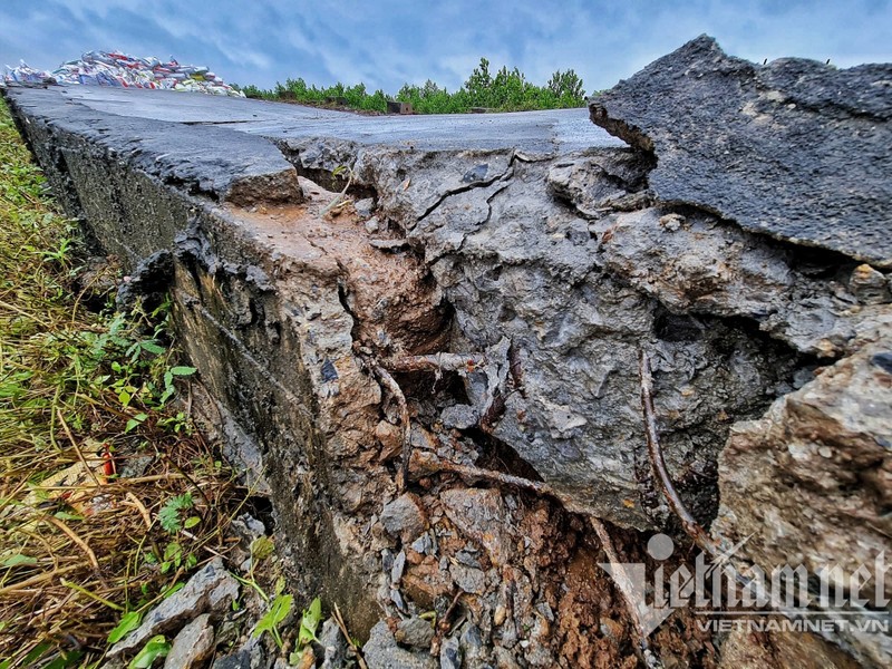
[request] Which is nearer in depth, the dark rock @ (184, 607) or the rusted metal rod @ (662, 468)?
A) the dark rock
B) the rusted metal rod
[reply] B) the rusted metal rod
[request] Can you tell me whether the point at (383, 341) or the point at (632, 506) is closer to the camera?
A) the point at (383, 341)
B) the point at (632, 506)
[reply] B) the point at (632, 506)
[request] Depth of the point at (737, 143) from the viewer?
A) 37 in
B) 21 in
[reply] B) 21 in
[request] Distance between the dark rock @ (184, 607) and the point at (632, 506) please
A) 6 in
B) 25 in
C) 12 in
D) 3 in
[reply] B) 25 in
[request] Along the viewing direction, how far away is the point at (816, 210)?
A) 9 in
B) 18 in
[reply] B) 18 in
